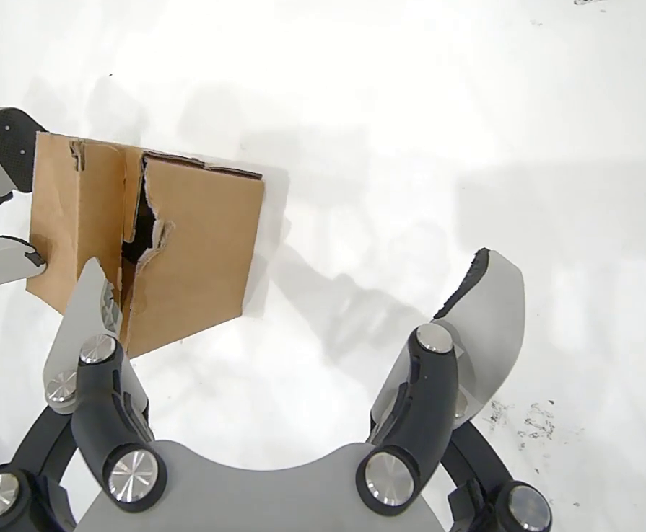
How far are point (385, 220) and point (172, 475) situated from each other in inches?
5.25

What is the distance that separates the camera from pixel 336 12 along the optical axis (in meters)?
0.164

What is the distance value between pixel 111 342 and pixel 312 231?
0.114 m

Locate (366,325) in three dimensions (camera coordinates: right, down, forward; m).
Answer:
(0.017, 0.031, 0.176)

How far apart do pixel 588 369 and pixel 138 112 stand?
0.936 feet

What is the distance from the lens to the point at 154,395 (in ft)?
0.781

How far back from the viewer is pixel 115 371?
78 millimetres

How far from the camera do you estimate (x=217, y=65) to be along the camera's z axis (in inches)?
7.63

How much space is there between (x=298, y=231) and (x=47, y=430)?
0.134m

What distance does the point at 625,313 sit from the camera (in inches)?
5.41

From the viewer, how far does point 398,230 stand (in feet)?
0.543

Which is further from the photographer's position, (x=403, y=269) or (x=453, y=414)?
(x=403, y=269)

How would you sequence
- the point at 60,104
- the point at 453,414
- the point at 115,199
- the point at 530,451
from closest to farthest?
the point at 453,414 < the point at 115,199 < the point at 530,451 < the point at 60,104

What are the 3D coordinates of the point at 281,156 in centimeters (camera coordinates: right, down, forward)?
(-2.7, -5.7, 18.4)

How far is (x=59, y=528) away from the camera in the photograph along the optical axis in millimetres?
61

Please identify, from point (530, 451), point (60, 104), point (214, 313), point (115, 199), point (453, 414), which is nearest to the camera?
point (453, 414)

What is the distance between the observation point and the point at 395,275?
16.8 cm

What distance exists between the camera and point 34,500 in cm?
6.2

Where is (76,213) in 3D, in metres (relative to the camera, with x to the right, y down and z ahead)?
(-0.098, -0.020, 0.122)

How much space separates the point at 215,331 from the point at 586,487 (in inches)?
7.55

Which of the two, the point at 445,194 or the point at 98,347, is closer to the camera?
the point at 98,347

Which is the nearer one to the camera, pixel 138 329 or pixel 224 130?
pixel 138 329

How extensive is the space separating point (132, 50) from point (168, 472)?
271 millimetres
